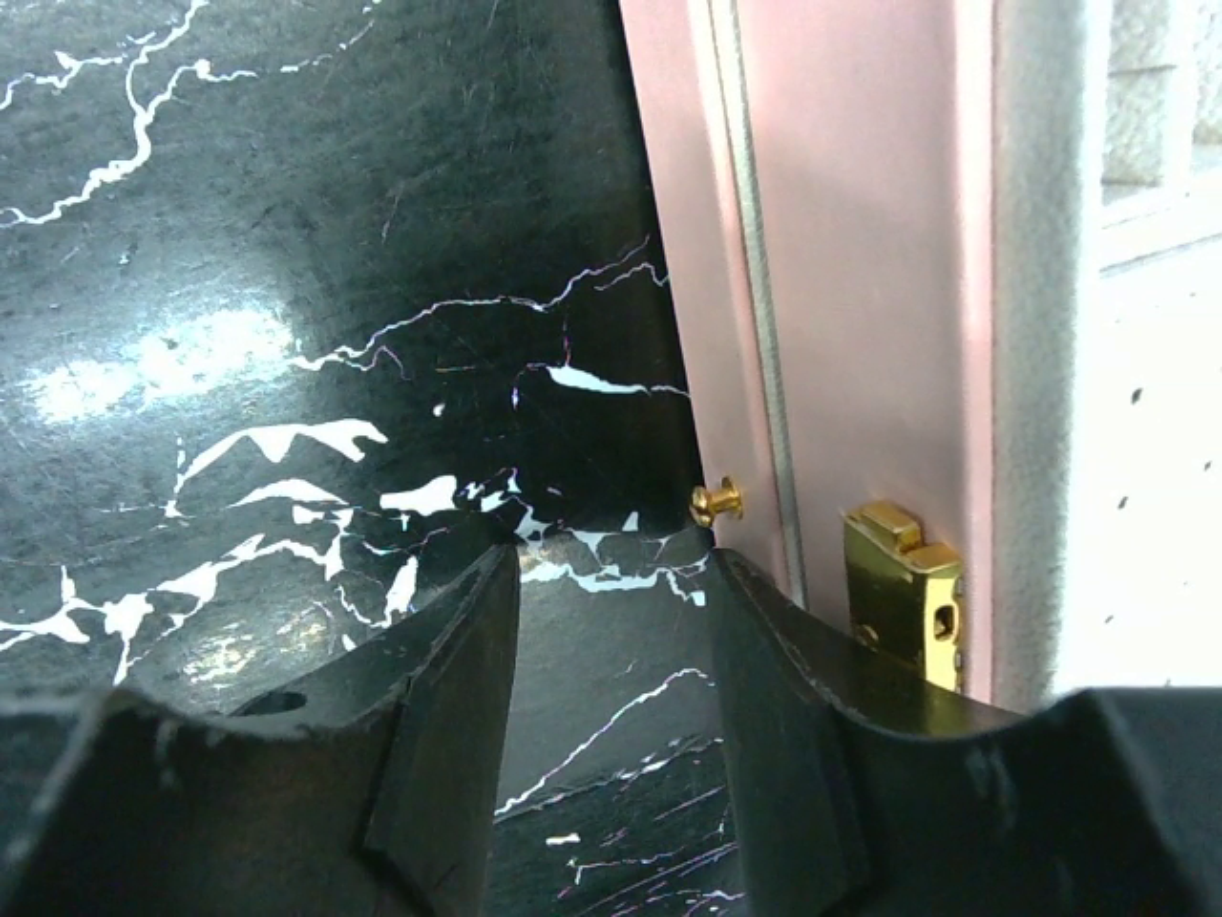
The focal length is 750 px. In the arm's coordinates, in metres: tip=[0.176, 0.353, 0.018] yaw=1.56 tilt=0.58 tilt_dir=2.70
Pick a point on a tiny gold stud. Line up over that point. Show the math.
Tiny gold stud: pixel (720, 501)
Where the gripper would land: (599, 546)
Error right in the image ≈ 0.018 m
Error up in the image ≈ 0.017 m
Image right, in the arm's axes = (cos(yaw), sin(yaw)) = (cos(1.56), sin(1.56)) = (0.011, 1.000)
Image up, in the arm's axes = (-sin(yaw), cos(yaw)) = (-1.000, 0.011)
Move = error right · image right + error up · image up = 0.018 · (0.011, 1.000) + 0.017 · (-1.000, 0.011) = (-0.017, 0.018) m
New position = tip + move = (0.176, 0.353) + (-0.017, 0.018) = (0.159, 0.371) m
Length of the move = √((-0.017)² + 0.018²) = 0.025 m
Lined up already (within 0.02 m)? 0.025 ≥ 0.02, so no
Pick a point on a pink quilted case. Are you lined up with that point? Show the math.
Pink quilted case: pixel (860, 230)
Where the gripper would land: (599, 546)
Error right in the image ≈ 0.015 m
Error up in the image ≈ 0.065 m
Image right, in the arm's axes = (cos(yaw), sin(yaw)) = (cos(1.56), sin(1.56)) = (0.011, 1.000)
Image up, in the arm's axes = (-sin(yaw), cos(yaw)) = (-1.000, 0.011)
Move = error right · image right + error up · image up = 0.015 · (0.011, 1.000) + 0.065 · (-1.000, 0.011) = (-0.065, 0.016) m
New position = tip + move = (0.176, 0.353) + (-0.065, 0.016) = (0.111, 0.369) m
Length of the move = √((-0.065)² + 0.016²) = 0.067 m
Lined up (within 0.02 m)? 0.067 ≥ 0.02, so no
